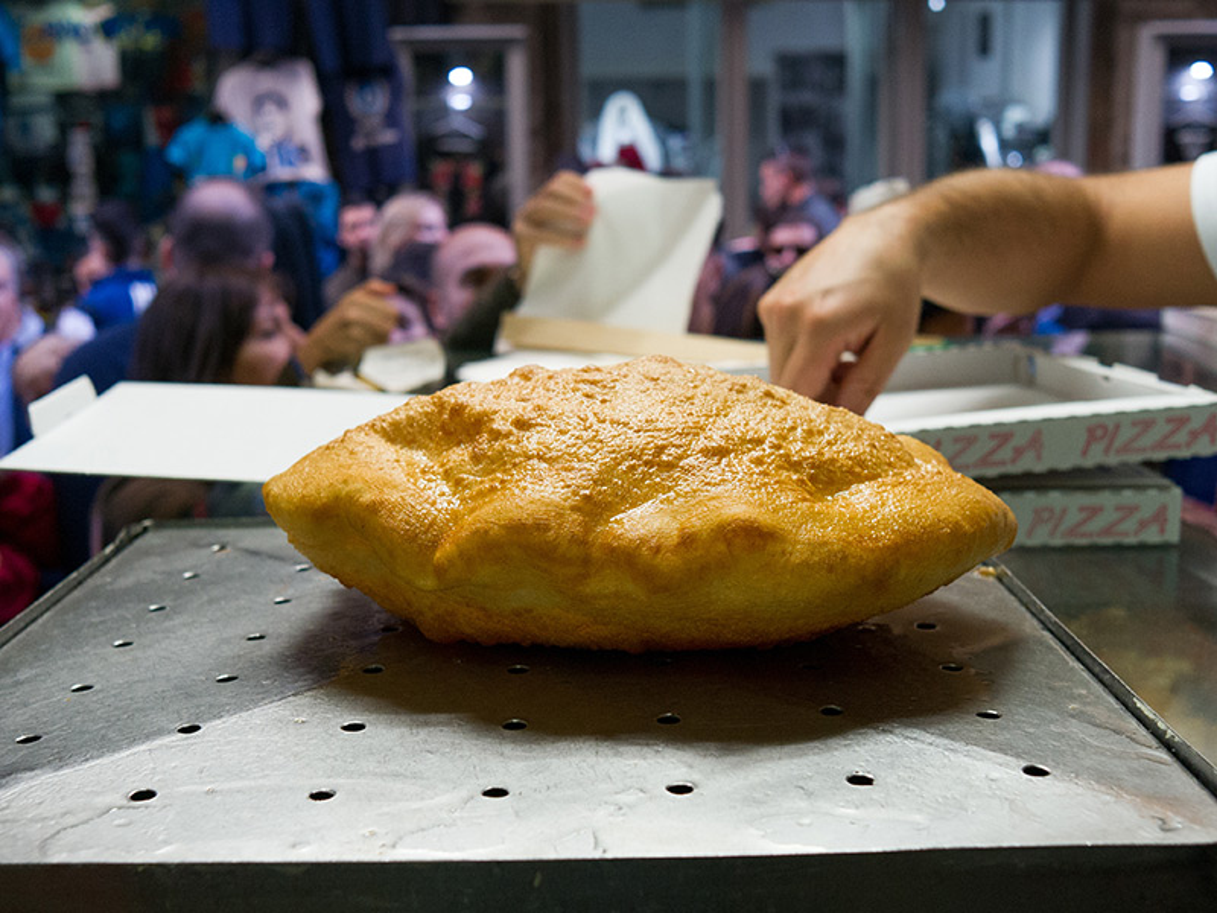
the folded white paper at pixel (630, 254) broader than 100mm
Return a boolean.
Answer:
true
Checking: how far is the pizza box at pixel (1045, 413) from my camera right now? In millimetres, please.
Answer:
868mm
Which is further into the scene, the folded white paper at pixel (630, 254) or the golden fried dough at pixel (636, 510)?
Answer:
the folded white paper
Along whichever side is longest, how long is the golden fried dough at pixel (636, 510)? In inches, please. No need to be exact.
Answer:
12in
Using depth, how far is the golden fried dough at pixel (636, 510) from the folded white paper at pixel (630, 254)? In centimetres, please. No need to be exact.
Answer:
78cm
